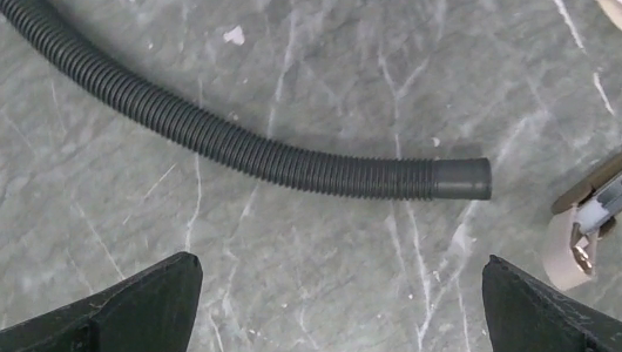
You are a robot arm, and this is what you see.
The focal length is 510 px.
The range from the camera to the spot at pixel 255,298 is 319 mm.
The vector from the stapler at 601,215 to the black corrugated hose at 216,143 has a length of 221 mm.
The range from the camera to the spot at pixel 609,187 is 274 mm.
The camera is separated from the stapler at 601,215 by 269 mm.
